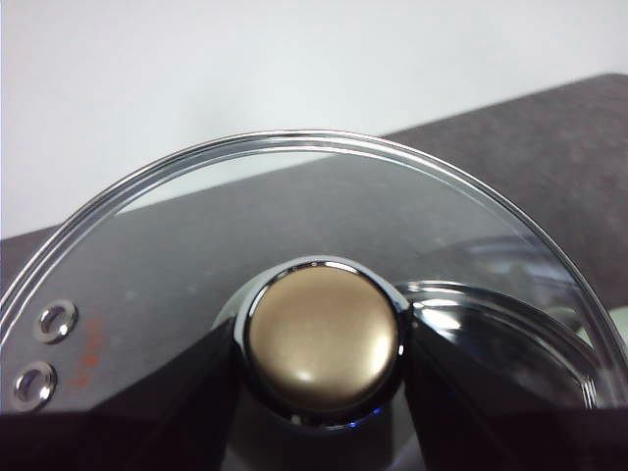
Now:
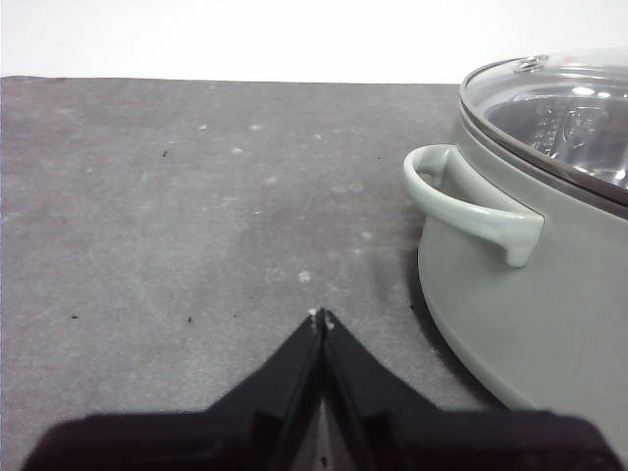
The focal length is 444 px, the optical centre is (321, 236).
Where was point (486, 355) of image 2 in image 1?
out of view
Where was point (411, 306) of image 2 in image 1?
out of view
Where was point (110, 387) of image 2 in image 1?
out of view
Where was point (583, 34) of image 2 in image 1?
[418, 93]
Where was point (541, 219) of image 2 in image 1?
out of view
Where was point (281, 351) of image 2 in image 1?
on the gripper
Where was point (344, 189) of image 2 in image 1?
hidden
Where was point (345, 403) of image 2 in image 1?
on the gripper
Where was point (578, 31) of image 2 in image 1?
[413, 92]
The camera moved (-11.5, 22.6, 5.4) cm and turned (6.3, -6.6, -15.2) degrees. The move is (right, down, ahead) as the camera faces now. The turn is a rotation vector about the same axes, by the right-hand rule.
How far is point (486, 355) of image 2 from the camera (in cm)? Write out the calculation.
Match in image 1: out of view, so can't triangulate
Estimated depth ~ 21.9 cm
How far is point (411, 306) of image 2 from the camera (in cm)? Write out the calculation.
Match in image 1: out of view, so can't triangulate
Estimated depth ~ 30.6 cm
